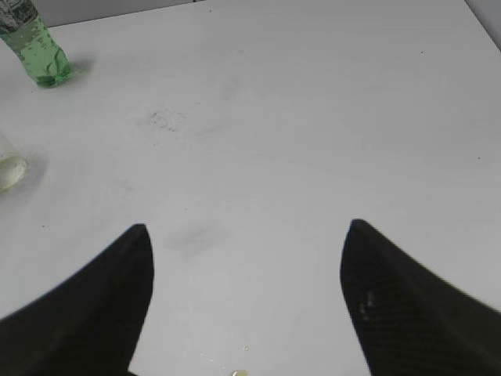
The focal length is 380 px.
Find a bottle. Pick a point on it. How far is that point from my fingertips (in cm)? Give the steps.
Where the fingertips would meet: pixel (248, 254), depth ~ 12.1 cm
Bottle: pixel (25, 33), depth ~ 50.9 cm
Forward = object depth - fingertip depth = 50.9 - 12.1 = 38.8 cm
Right of the fingertips ~ -29.7 cm
Down from the fingertips ~ -21.0 cm
Straight-line distance = sqrt(forward**2 + right**2 + down**2) = sqrt(38.8**2 + (-29.7)**2 + (-21.0)**2) = 53.2 cm
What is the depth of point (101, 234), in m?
0.40
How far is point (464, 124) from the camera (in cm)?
40.8
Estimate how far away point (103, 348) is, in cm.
8.0
